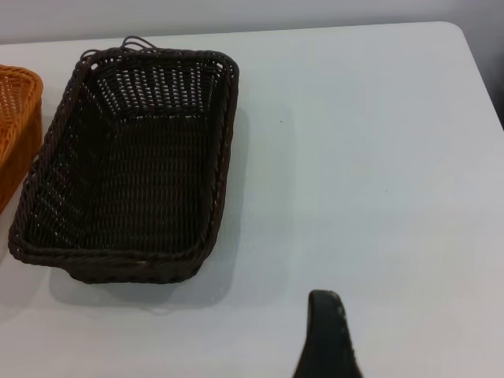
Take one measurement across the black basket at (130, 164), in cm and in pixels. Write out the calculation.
Physical span ≈ 20.9 cm
Edges: (41, 147), (226, 181)
Apparent span = √((226 − 41)² + (181 − 147)²) = 188 px
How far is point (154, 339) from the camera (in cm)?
49.2
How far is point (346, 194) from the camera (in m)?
0.570
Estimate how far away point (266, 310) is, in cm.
50.2
